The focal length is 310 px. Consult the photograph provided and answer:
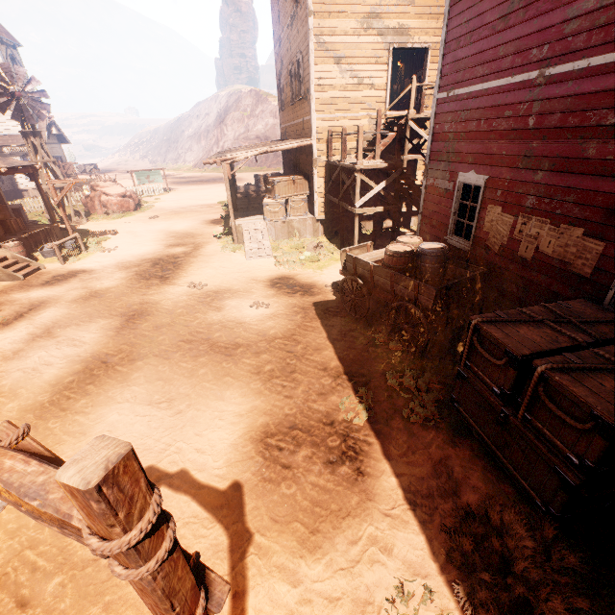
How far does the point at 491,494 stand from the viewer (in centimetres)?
406

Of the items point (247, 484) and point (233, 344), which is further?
point (233, 344)

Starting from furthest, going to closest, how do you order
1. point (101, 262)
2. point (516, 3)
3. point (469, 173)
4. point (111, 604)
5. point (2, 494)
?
point (101, 262) > point (469, 173) > point (516, 3) > point (111, 604) > point (2, 494)

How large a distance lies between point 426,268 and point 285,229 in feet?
29.2

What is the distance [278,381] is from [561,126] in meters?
6.55

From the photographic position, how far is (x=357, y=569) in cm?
342

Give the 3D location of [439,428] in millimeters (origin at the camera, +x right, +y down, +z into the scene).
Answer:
(2155, 1967, 5016)

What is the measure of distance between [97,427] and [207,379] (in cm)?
196

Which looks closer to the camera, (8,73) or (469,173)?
(469,173)

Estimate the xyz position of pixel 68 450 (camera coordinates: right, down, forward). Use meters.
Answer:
(-3.87, 2.31, 4.98)

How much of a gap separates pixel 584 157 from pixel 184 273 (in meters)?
11.3

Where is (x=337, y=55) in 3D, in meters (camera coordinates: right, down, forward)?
(1.16, -9.65, 11.76)

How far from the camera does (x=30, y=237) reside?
14383mm

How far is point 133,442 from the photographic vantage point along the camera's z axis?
5.04 meters

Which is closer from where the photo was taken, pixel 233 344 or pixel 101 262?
pixel 233 344

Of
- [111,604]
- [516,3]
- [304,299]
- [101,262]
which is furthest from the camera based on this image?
[101,262]

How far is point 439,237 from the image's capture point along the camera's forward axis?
856 cm

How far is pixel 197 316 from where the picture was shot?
8.64 m

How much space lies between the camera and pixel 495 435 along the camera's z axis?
14.7 ft

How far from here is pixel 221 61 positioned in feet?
252

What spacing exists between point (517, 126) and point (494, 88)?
42.1 inches

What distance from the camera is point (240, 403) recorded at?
18.8 ft

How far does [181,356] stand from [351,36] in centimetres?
1301
